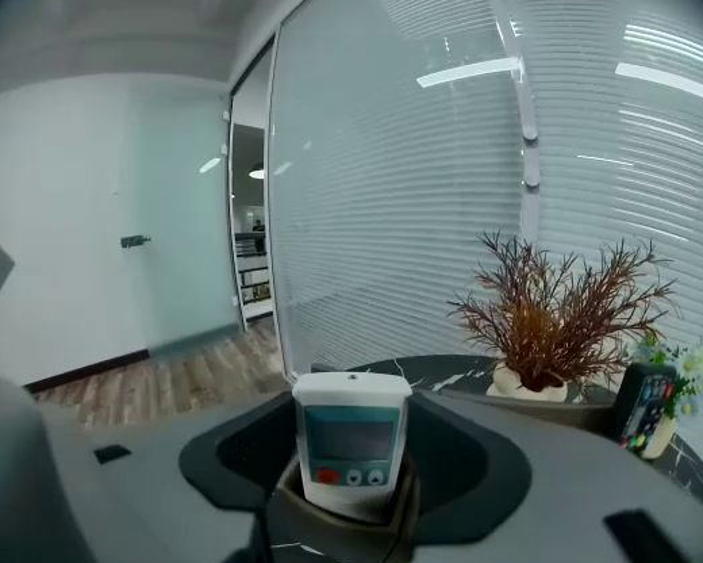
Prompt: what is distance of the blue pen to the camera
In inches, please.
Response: There isn't a blue pen in this view.

